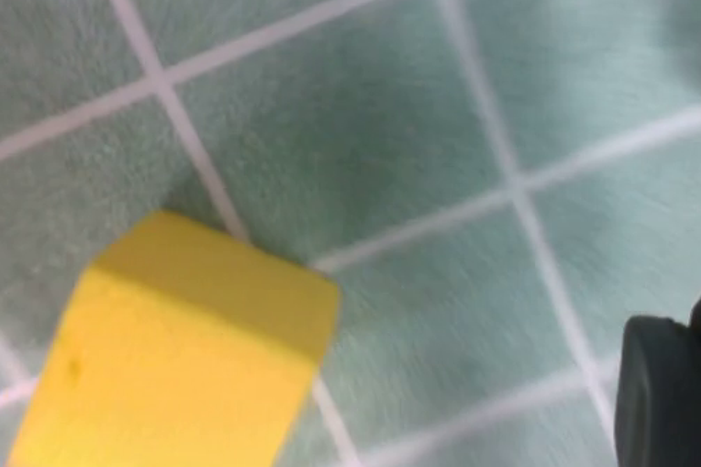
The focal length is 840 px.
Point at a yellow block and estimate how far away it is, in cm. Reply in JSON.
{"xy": [174, 388], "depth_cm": 11.9}
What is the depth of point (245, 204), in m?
0.15
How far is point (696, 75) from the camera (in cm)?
14.3
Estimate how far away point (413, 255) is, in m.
0.15
